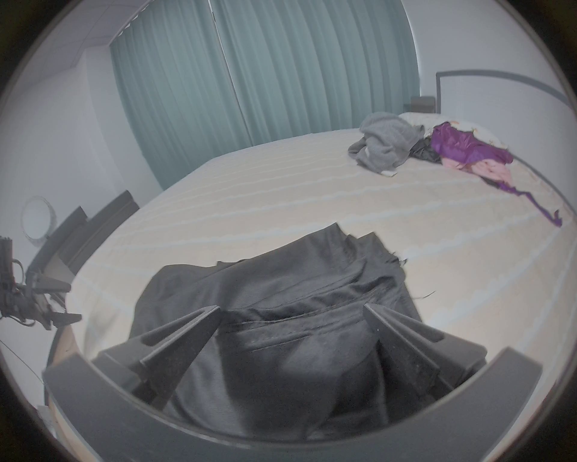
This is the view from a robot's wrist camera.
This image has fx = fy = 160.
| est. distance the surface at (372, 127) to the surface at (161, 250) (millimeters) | 569 |
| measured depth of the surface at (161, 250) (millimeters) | 270 |
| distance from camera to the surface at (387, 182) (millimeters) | 273 |
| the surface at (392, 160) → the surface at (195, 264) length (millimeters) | 421 |
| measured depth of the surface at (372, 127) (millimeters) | 320 |
